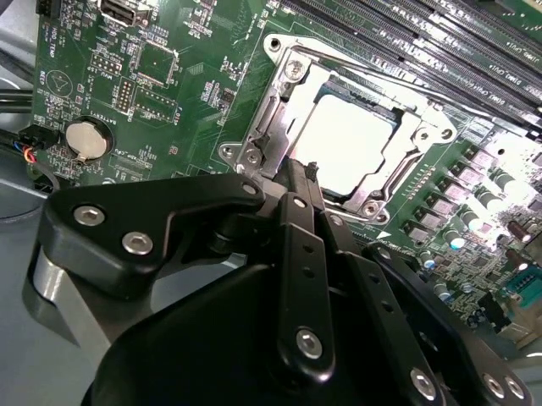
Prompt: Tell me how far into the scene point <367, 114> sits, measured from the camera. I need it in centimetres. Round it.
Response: 15 cm.

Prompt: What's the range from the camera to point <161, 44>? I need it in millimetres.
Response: 147 mm.

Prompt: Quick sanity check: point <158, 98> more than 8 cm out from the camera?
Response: Yes.

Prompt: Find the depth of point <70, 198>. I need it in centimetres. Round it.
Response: 7 cm.

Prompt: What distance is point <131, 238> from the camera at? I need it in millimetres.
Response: 71 mm.

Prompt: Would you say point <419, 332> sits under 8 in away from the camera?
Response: Yes.

